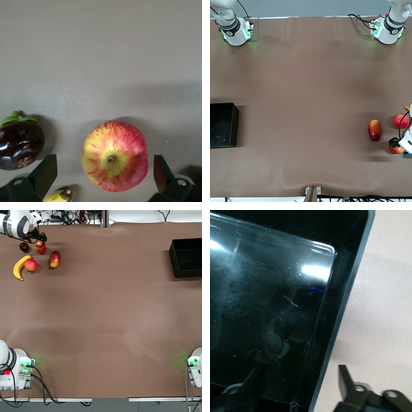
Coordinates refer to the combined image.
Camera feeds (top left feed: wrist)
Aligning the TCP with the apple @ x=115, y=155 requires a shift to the right.
